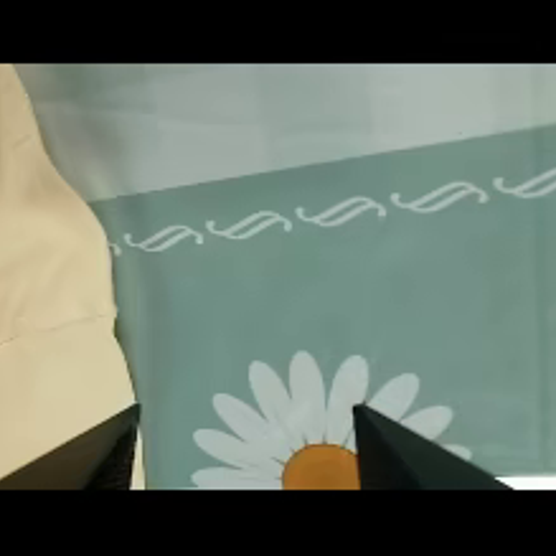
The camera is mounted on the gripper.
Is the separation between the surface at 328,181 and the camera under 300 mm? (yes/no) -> Yes
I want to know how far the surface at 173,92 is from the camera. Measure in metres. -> 0.227 m
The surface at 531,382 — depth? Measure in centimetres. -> 24.6 cm
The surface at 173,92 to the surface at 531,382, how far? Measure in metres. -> 0.186 m
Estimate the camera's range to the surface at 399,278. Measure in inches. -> 9.4 in
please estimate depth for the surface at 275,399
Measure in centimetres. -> 25.9 cm
